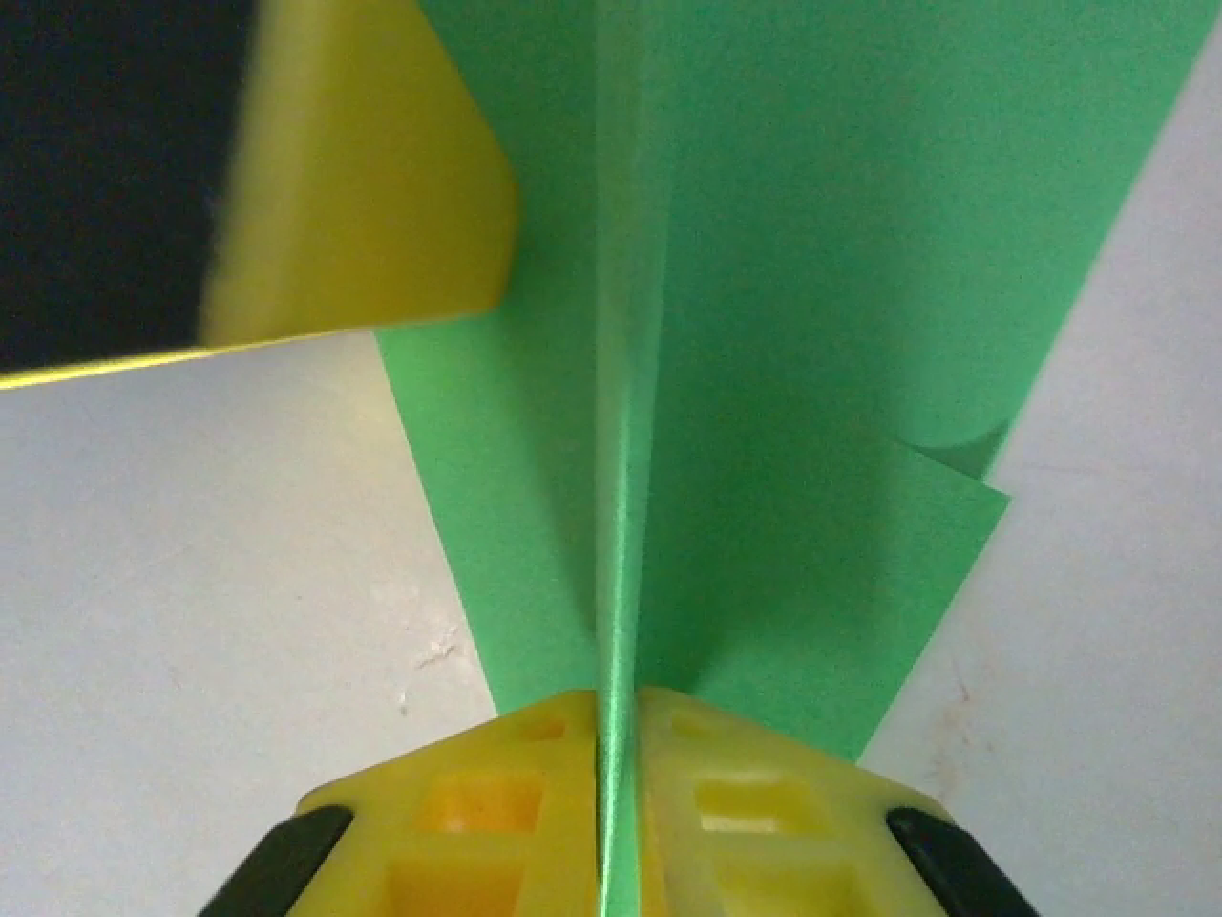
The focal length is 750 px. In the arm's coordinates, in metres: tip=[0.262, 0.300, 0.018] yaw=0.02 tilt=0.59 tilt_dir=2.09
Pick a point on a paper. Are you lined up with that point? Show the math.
Paper: at (802, 383)
Spot straight below the gripper: (630, 714)
Gap right in the picture ≈ 0.022 m
Gap up in the picture ≈ 0.044 m
Picture right, in the arm's axes = (cos(yaw), sin(yaw)) = (cos(0.02), sin(0.02)) = (1.000, 0.020)
Picture up, in the arm's axes = (-sin(yaw), cos(yaw)) = (-0.020, 1.000)
Move = gap right × picture right + gap up × picture up = 0.022 × (1.000, 0.020) + 0.044 × (-0.020, 1.000) = (0.021, 0.044) m
Goal = tip + move = (0.262, 0.300) + (0.021, 0.044) = (0.283, 0.344) m
Length of the move = √(0.021² + 0.044²) = 0.049 m
Lined up (within 0.02 m)? 0.049 ≥ 0.02, so no
